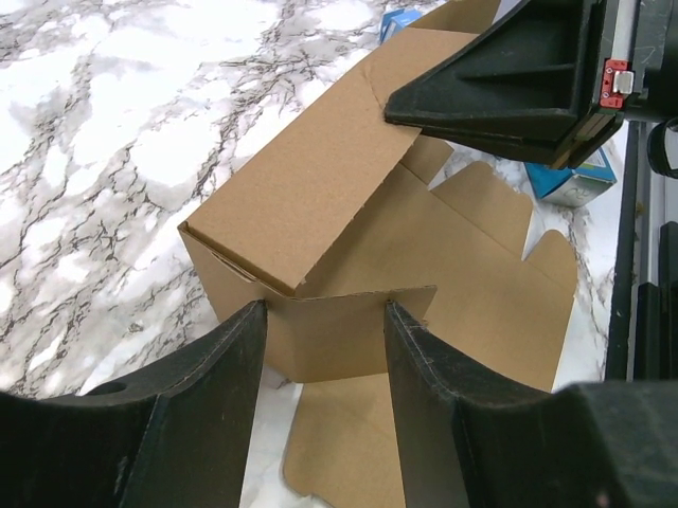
1. How far forward until the jaws are level with the box at column 566, row 187? Report lengths in inches.
Something like 7.3 in.
2. is the gripper right of the box at column 566, row 187
(Y/N)
N
